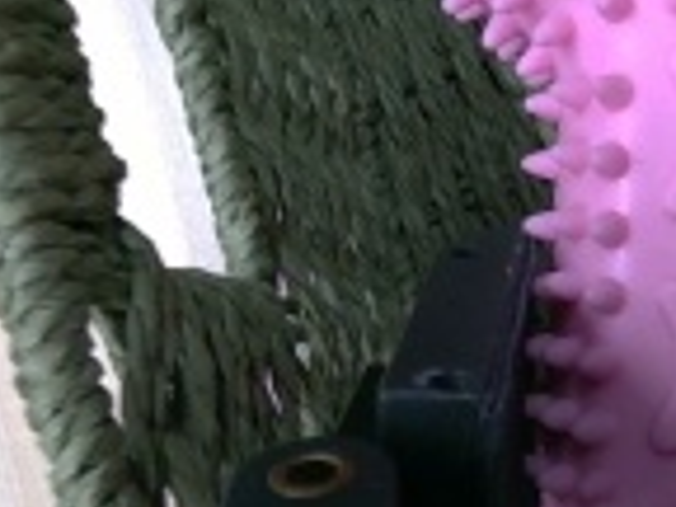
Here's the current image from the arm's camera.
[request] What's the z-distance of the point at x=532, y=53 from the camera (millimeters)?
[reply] approx. 78 mm
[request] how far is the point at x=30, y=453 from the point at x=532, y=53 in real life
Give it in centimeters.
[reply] approx. 19.5 cm
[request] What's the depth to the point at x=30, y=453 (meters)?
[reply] approx. 0.246 m
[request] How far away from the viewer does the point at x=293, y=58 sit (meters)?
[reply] approx. 0.185 m
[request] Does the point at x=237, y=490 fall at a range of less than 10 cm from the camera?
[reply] yes
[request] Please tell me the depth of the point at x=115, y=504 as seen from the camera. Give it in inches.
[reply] approx. 3.7 in
